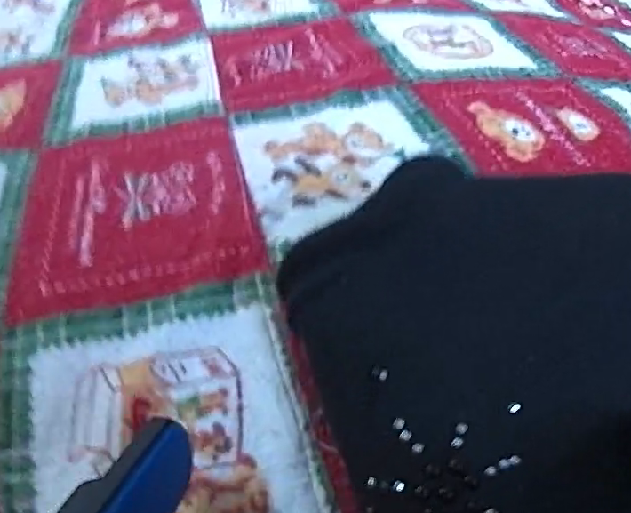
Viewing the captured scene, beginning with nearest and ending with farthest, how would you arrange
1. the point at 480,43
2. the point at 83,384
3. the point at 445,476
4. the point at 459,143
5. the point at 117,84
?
1. the point at 445,476
2. the point at 83,384
3. the point at 459,143
4. the point at 117,84
5. the point at 480,43

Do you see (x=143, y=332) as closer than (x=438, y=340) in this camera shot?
No

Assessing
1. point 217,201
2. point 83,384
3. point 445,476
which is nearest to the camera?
point 445,476

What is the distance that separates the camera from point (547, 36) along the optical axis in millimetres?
308

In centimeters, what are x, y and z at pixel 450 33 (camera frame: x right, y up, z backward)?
(7.6, 13.3, -29.6)

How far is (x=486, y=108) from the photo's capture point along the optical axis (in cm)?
23.2

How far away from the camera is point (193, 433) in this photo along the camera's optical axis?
0.130m

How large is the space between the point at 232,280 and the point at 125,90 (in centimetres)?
14.0

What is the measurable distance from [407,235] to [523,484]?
0.214 feet

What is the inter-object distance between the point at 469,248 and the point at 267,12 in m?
0.255

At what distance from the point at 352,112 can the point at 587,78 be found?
146 mm

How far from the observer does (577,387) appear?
107 millimetres

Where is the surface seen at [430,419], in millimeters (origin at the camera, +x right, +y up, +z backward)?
(24, -35, -110)

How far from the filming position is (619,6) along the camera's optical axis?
0.405 meters

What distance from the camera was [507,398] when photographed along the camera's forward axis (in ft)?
0.355

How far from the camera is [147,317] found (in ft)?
0.503

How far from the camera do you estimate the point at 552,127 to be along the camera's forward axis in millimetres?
224

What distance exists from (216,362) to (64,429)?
0.046 m

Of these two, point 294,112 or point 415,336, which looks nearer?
point 415,336

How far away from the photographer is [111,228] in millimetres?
179

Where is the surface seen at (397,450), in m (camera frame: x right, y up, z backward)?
(0.016, -0.041, -0.109)

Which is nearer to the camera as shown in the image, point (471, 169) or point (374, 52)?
point (471, 169)

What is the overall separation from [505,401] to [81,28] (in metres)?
0.333
